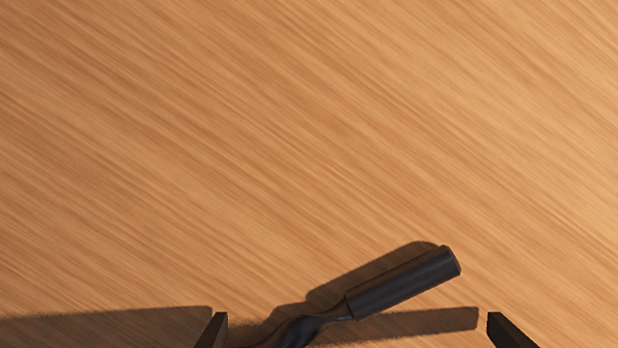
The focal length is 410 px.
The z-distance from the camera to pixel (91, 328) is 14.3cm.
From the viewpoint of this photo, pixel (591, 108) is 12.7cm away.
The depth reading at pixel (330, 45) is 12.4cm.
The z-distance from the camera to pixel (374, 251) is 13.6cm.
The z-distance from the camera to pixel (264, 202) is 13.3cm.
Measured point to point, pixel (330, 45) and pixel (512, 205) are 7.7cm apart.
